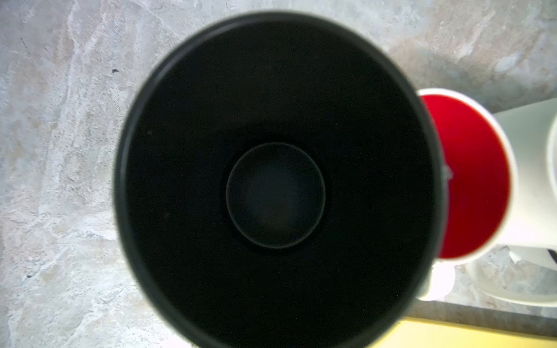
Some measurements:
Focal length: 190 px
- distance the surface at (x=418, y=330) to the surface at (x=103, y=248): 27 centimeters
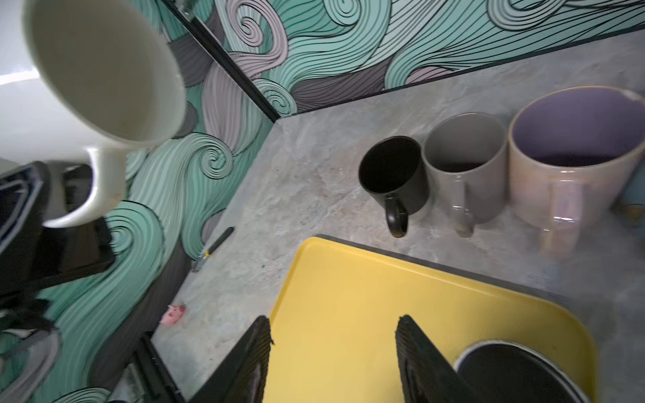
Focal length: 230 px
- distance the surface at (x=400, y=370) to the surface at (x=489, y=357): 12 centimeters
